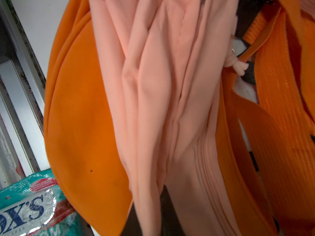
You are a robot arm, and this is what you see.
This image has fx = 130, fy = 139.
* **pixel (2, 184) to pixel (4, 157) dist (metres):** 0.032
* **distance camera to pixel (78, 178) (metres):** 0.102
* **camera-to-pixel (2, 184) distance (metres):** 0.162
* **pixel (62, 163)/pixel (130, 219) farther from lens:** pixel (62, 163)
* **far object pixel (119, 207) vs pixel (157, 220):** pixel (119, 207)
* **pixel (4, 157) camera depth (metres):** 0.164
